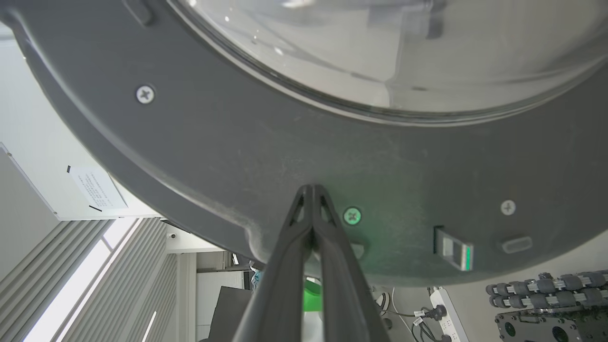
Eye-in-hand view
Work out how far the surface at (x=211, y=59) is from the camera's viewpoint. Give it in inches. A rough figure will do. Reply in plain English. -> In camera coordinates, the surface at (x=211, y=59) has a depth of 4 inches.
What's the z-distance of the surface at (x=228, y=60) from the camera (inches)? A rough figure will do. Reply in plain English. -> The surface at (x=228, y=60) has a depth from the camera of 5 inches.
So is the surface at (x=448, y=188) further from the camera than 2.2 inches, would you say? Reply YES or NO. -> YES
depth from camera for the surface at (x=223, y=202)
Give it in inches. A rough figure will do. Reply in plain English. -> From where the picture was taken, the surface at (x=223, y=202) is about 5 inches away.
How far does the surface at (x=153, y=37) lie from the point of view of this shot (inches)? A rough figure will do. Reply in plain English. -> The distance between the lens and the surface at (x=153, y=37) is 4 inches.
